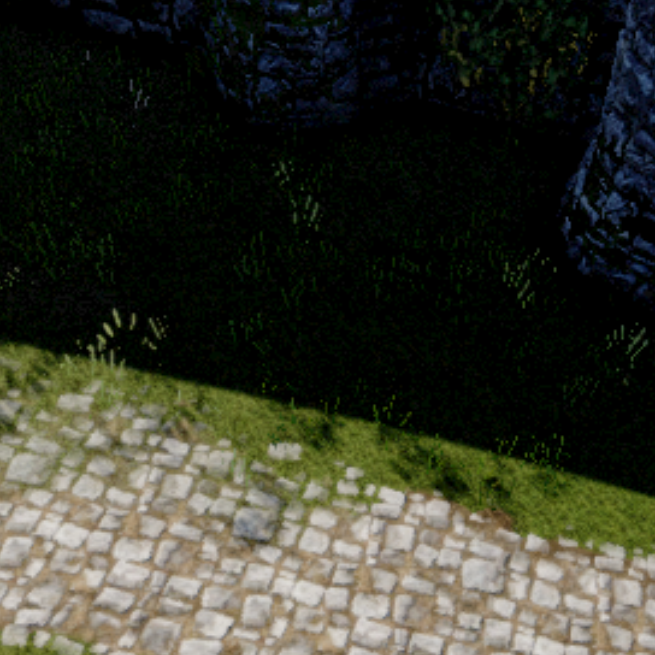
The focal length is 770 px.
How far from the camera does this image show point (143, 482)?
9.54 meters

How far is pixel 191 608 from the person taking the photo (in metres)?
8.27

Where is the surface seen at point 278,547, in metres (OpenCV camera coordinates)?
(-0.57, 2.61, 8.85)

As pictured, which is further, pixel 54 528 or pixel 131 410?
pixel 131 410

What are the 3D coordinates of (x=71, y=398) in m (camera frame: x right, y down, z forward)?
(-3.21, 1.04, 10.49)

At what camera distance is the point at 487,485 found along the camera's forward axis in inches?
368

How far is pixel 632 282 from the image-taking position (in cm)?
1204

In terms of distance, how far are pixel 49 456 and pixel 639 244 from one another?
347 inches

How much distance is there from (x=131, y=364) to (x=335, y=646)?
488cm

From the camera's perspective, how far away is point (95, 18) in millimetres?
17462

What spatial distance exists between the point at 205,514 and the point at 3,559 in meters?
2.18

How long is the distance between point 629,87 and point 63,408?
8.73m

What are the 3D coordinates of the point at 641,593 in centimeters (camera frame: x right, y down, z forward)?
(368, 311, 820)

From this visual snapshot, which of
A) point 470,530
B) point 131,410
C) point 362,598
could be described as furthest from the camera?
point 131,410

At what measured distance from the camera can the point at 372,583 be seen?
27.5 ft

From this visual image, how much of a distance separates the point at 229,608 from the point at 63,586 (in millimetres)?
1800

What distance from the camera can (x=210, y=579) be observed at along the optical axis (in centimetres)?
855

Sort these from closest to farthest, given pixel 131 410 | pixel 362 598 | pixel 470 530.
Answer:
pixel 362 598
pixel 470 530
pixel 131 410

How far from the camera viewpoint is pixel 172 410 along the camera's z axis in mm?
10328

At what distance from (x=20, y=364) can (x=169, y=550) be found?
3574 mm

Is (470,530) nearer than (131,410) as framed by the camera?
Yes

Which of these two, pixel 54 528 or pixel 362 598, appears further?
pixel 54 528

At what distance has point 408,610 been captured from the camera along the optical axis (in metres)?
8.14
